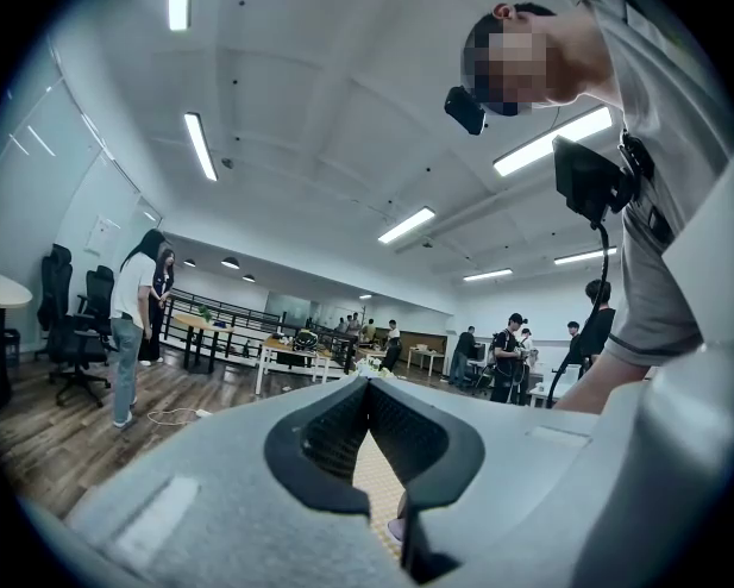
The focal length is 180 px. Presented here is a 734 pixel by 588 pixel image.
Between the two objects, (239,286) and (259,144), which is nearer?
(259,144)

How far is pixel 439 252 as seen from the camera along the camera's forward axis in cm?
449.8

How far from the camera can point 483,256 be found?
4.051 metres

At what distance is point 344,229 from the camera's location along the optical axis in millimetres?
4180

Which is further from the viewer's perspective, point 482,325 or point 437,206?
point 482,325

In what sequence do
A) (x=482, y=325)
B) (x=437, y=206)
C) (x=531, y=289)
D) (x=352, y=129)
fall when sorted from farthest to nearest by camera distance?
(x=482, y=325) > (x=531, y=289) > (x=437, y=206) > (x=352, y=129)

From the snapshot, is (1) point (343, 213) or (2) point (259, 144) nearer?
(2) point (259, 144)

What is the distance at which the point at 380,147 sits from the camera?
215.9 cm

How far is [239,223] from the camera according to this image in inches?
122.47

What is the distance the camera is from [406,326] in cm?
698.3

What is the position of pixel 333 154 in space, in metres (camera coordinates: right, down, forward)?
(-0.527, -2.234, 2.390)

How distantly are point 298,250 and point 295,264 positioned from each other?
0.330 meters

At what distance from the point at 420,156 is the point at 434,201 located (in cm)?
97.5

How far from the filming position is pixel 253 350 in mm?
3615

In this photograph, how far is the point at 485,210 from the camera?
2583mm

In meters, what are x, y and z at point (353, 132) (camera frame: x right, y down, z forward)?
(-0.177, -2.263, 1.987)

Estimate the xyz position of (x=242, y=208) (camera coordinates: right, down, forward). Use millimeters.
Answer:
(-2685, -1820, 3155)

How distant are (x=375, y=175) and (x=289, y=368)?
395.3 cm

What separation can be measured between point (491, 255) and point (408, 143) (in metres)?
3.339

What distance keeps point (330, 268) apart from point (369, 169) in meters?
2.138

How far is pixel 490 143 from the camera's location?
162.2 cm

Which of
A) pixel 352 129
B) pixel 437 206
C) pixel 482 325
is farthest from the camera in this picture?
pixel 482 325

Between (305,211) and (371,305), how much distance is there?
12.433 feet
